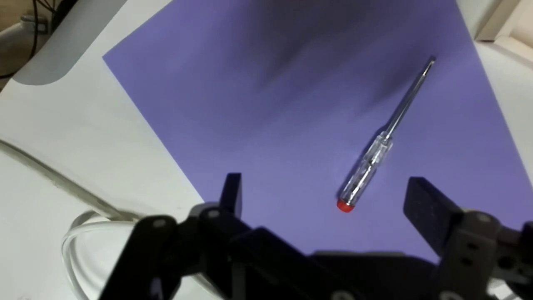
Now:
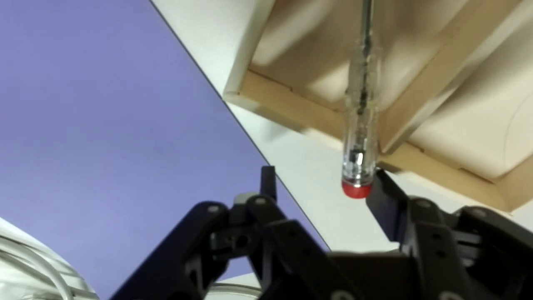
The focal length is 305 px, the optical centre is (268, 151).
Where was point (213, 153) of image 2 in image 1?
[455, 108]
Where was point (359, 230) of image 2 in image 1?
out of view
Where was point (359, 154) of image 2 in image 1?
moved
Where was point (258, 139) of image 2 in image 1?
[501, 89]
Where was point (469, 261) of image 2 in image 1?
on the gripper
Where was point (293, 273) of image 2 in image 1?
on the gripper
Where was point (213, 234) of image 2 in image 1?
on the gripper
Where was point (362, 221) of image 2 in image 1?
out of view
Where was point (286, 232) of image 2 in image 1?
on the gripper
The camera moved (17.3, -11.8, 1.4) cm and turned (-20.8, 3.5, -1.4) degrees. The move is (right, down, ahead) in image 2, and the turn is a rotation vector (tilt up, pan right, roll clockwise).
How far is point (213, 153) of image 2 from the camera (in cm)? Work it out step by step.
Match in image 1: (455, 108)
Lens distortion: small
Without the rotation = (455, 108) rotated by (20.8, -3.5, 1.4) degrees = (454, -8)
Parallax in x = 454 - 213 = 241 px
Pixels from centre = 454 - 268 = 186 px
Depth = (focal length * move right - pixels from centre * move ahead) / parallax = (305 * 17.3 - 186 * 1.4) / 241 = (5276.5 - 260.4) / 241 = 5016.1 / 241 = 20.8 cm
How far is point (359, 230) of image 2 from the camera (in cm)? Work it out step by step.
Match in image 1: out of view, so can't triangulate
Estimated depth ≈ 25.1 cm
